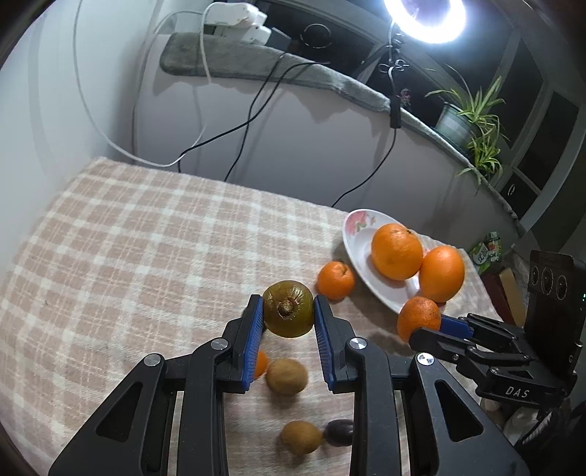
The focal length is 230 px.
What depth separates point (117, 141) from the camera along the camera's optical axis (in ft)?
0.950

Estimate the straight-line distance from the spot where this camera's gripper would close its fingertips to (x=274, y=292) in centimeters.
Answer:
1.9

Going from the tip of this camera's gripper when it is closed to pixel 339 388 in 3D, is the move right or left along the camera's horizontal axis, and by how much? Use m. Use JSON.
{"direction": "right", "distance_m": 0.018}

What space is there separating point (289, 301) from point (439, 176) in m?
0.576

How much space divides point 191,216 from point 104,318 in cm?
13.9

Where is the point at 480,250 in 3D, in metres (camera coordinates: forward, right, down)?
(0.677, 0.782, 0.029)

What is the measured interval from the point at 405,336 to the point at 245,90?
0.416 metres

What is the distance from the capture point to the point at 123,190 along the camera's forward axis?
8.29 inches

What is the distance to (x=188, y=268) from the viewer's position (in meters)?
0.185

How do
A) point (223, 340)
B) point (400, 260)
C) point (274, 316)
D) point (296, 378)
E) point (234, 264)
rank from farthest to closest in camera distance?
point (400, 260)
point (234, 264)
point (296, 378)
point (274, 316)
point (223, 340)

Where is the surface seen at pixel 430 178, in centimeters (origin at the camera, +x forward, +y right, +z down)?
(48.3, 36.3, -16.8)

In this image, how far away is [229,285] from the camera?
0.190 metres

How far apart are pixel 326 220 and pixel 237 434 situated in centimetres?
27.5

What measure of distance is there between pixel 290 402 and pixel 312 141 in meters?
0.422

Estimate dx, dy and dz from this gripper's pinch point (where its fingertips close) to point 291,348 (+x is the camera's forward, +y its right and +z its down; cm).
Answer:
(4.1, 0.2, 5.1)

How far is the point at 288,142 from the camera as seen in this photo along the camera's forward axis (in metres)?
0.408

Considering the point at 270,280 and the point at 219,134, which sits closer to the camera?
the point at 270,280

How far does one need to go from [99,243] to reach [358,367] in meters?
0.227

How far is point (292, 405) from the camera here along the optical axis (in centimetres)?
13.6

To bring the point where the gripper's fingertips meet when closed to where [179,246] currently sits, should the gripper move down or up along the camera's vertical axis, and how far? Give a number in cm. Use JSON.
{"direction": "up", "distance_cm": 3.2}

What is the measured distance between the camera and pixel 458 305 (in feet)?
0.956

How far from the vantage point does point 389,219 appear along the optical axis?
0.321 m

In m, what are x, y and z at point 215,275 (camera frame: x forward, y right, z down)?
(0.192, -0.066, 0.028)

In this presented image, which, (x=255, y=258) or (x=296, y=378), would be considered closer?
(x=296, y=378)

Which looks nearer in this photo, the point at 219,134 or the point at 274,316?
the point at 274,316

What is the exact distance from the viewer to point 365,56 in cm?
36.1

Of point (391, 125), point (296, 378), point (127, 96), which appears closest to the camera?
point (296, 378)
